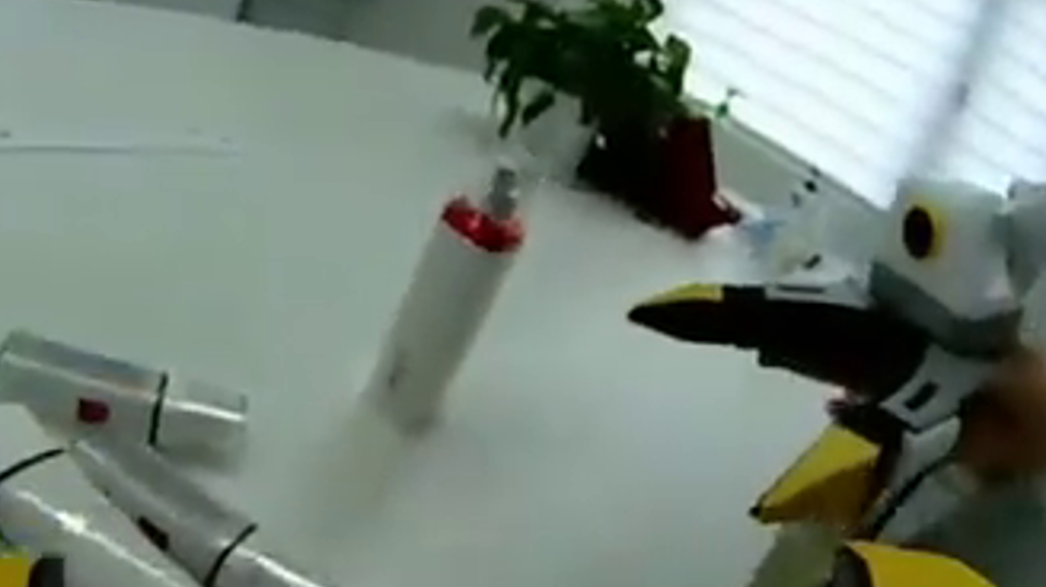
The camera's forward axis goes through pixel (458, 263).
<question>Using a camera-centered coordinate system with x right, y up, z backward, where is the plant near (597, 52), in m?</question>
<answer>(0.224, 0.308, -0.995)</answer>
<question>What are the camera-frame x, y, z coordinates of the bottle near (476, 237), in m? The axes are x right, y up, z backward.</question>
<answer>(0.012, 0.008, -0.342)</answer>
